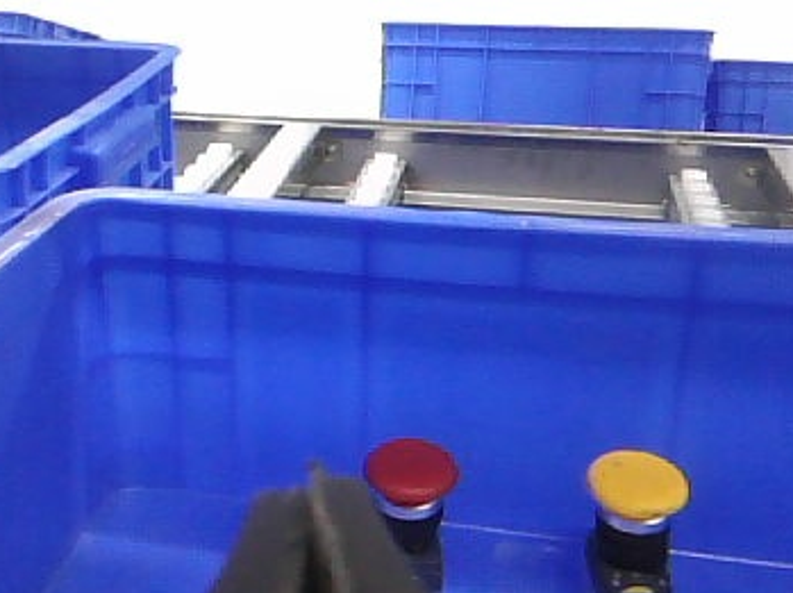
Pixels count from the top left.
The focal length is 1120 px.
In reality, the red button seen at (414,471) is 4 cm wide.
